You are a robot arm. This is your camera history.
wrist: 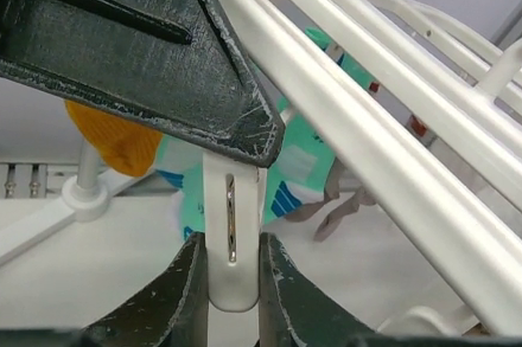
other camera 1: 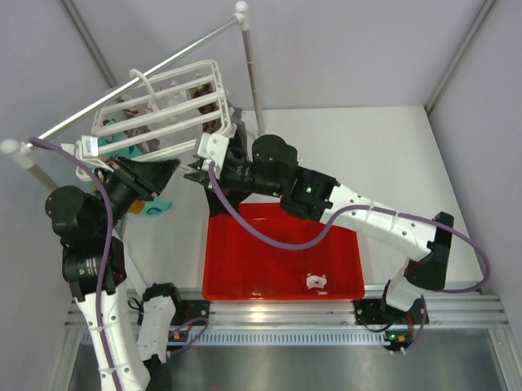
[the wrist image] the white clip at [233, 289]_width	0.6 inches.
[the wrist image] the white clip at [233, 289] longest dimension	1.7 inches.
